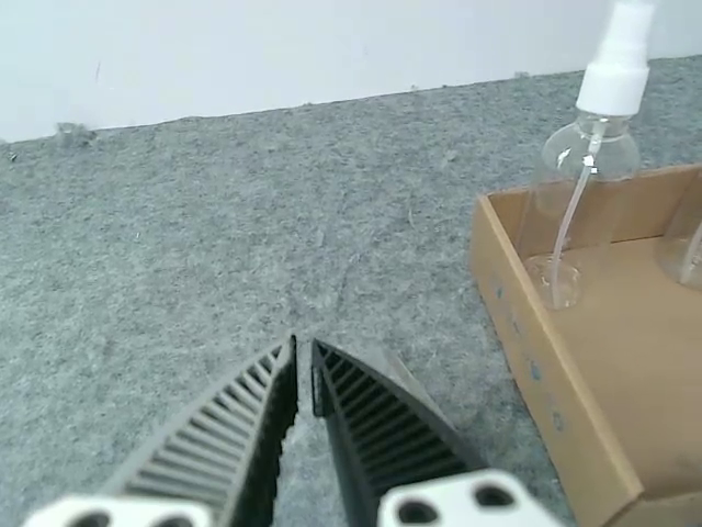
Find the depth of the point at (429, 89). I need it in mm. 527 millimetres.
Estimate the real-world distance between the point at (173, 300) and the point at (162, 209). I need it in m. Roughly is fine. 0.11 metres.
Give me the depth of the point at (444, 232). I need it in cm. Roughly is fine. 39 centimetres.
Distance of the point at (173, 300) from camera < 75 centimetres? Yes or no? Yes.
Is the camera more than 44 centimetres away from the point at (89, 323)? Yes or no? No.
